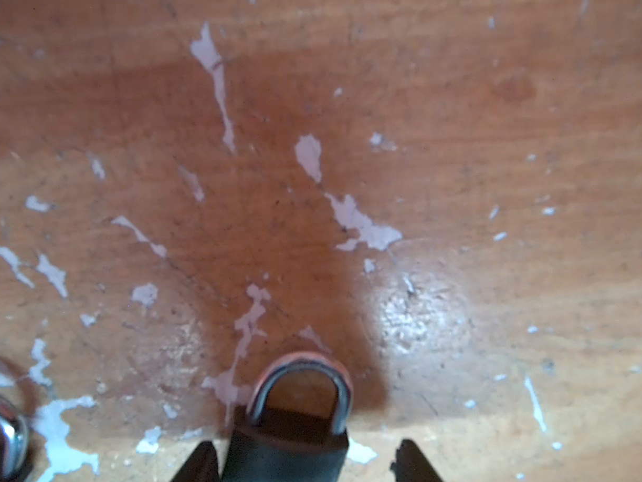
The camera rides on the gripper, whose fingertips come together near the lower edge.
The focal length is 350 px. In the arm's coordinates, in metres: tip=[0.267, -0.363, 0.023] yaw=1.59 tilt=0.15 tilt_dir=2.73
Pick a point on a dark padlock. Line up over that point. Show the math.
Dark padlock: at (286, 454)
Spot straight below the gripper: (300, 461)
Error right in the picture ≈ -0.004 m
Error up in the picture ≈ 0.004 m
Picture right, in the arm's axes = (cos(yaw), sin(yaw)) = (cos(1.59), sin(1.59)) = (-0.019, 1.000)
Picture up, in the arm's axes = (-sin(yaw), cos(yaw)) = (-1.000, -0.019)
Move = error right * picture right + error up * picture up = -0.004 * (-0.019, 1.000) + 0.004 * (-1.000, -0.019) = (-0.004, -0.004) m
New position = tip + move = (0.267, -0.363) + (-0.004, -0.004) = (0.263, -0.367) m
Length of the move = sqrt((-0.004)^2 + (-0.004)^2) = 0.006 m
Lined up before the move (within 0.02 m)? 0.006 < 0.02, so yes
